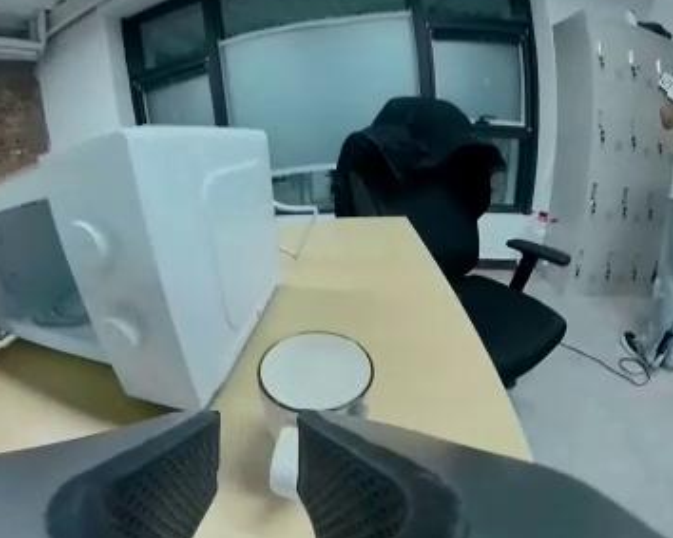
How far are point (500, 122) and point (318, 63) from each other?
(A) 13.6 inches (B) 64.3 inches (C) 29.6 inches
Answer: B
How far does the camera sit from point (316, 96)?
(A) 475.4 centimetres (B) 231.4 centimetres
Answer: B
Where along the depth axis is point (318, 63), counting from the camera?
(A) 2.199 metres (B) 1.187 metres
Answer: A
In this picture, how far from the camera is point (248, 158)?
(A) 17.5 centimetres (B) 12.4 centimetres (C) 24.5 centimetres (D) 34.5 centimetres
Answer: D
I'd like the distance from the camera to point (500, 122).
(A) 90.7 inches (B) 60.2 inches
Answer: A
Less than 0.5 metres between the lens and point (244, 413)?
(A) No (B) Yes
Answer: B
